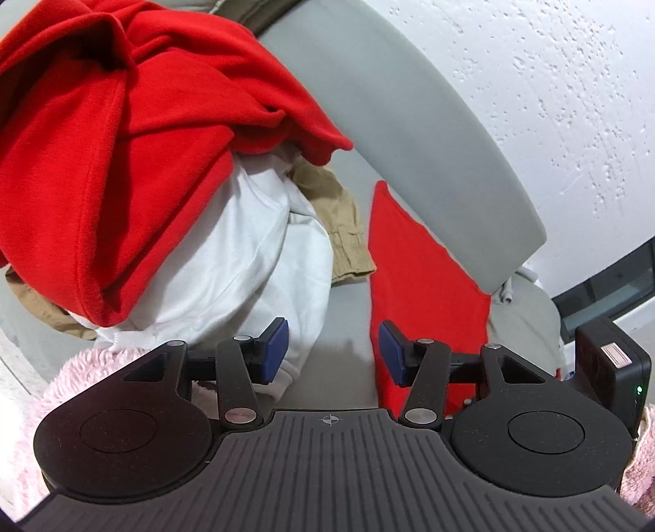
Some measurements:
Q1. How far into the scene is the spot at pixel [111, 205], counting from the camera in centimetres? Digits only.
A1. 11.2

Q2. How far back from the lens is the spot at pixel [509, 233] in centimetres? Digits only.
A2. 71.4

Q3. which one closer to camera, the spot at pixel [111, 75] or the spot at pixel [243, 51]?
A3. spot at pixel [111, 75]

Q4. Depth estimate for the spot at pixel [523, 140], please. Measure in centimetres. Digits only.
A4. 69.6

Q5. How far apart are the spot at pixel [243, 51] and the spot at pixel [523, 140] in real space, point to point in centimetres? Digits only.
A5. 82.4

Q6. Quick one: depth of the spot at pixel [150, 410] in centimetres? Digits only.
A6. 5.7

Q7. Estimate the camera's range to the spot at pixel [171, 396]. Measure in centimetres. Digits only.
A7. 6.4

